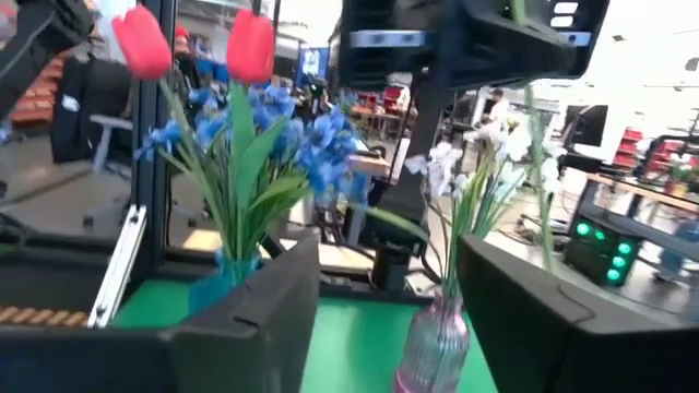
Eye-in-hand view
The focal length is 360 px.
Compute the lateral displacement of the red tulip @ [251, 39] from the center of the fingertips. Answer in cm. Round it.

Left 7cm

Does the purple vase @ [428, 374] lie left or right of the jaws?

Right

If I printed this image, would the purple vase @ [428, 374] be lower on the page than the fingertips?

Yes

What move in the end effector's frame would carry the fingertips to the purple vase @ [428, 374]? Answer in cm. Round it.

Right 7cm, down 23cm and forward 16cm

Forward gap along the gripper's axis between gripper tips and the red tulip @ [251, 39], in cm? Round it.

Around 15cm

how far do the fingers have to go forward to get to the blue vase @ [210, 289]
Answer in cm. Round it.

Around 19cm

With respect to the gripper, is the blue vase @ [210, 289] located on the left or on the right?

Left

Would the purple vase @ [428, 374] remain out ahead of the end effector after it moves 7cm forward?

Yes

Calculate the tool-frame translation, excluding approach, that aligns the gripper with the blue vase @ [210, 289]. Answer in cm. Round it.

Left 15cm and down 15cm

